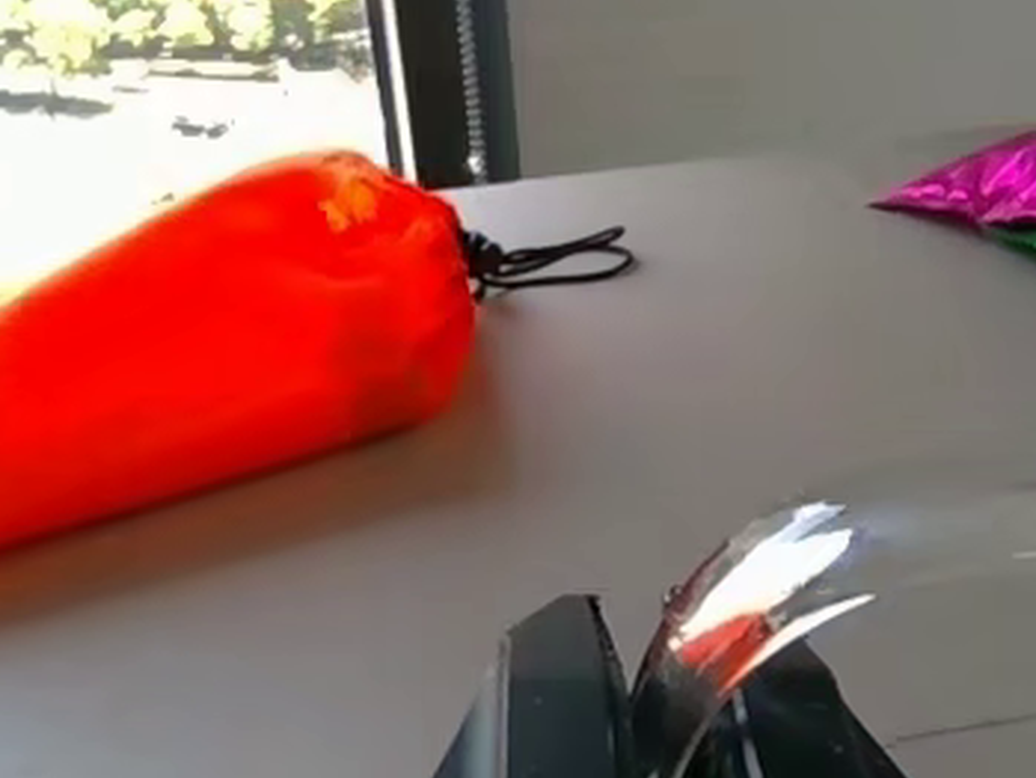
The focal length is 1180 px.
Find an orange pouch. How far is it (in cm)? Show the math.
Pixel: (289, 319)
Edge pixels: (103, 249), (177, 493)
Apparent span = √((177 - 103)² + (493 - 249)²) = 255 px
Physical span ≈ 6.2 cm
Distance = focal length · physical span / apparent span = 1180 · 6.2 / 255 = 28.7 cm
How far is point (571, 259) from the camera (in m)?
0.437
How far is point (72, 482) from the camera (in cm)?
26.3
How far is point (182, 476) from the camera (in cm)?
27.7
